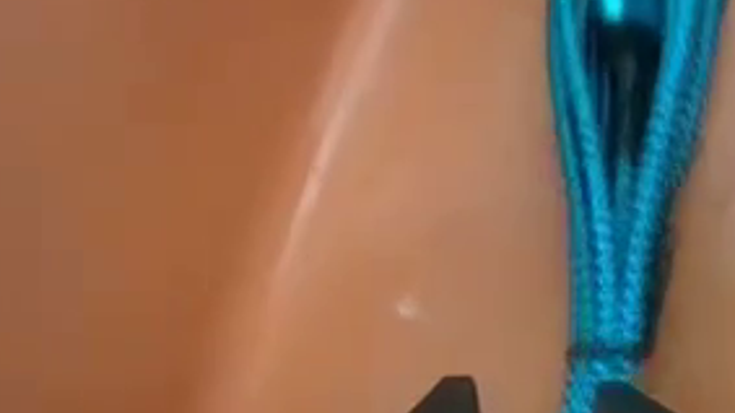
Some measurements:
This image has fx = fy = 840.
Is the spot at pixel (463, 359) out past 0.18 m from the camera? no
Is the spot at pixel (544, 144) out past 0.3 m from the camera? no
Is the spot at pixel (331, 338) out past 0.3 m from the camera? no
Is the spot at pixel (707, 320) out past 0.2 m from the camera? no
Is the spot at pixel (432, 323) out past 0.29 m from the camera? no
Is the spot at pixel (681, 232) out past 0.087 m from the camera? yes
